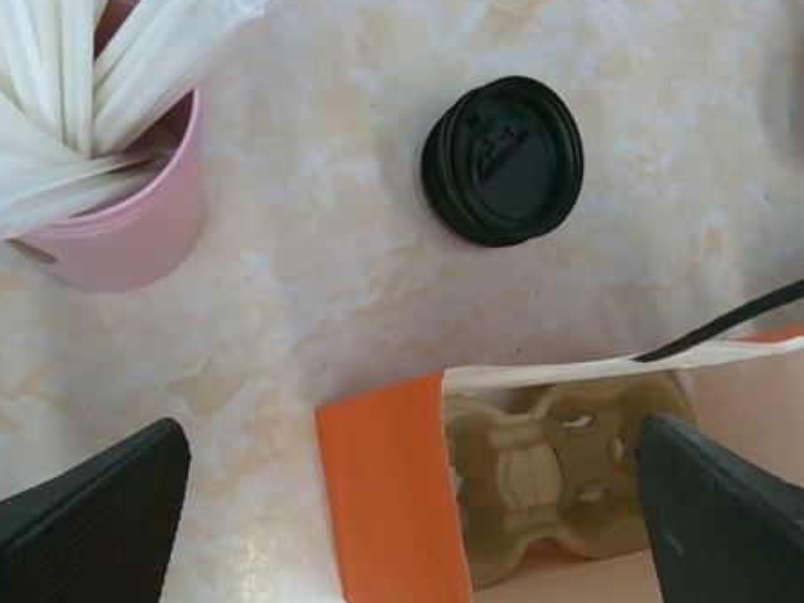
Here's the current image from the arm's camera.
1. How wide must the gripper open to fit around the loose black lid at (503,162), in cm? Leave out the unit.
10.1
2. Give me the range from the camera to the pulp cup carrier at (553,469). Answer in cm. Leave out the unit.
45.8
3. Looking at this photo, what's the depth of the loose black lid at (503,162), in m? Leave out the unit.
0.455
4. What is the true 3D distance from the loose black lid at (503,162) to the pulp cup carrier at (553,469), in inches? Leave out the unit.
7.2
